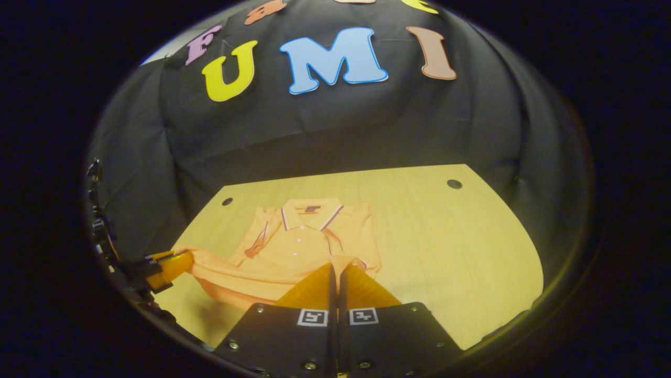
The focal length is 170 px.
Distance from camera to the surface at (353,144) minus distance to the surface at (250,202): what is it? Roughly is fine. Tell me briefly.
Depth difference is 124 millimeters.
Depth estimate for the surface at (240,104), please. Roughly is fine. Tell me briefly.
507 millimeters.
If you measured straight from the surface at (381,150) to the surface at (240,104) with a ruler, what would you get? Roughly is fine. Tell me briefly.
Straight line: 605 millimeters.
Estimate the distance between the camera and the surface at (385,140). Roughly is fine. Tell me briefly.
557 millimeters, roughly.
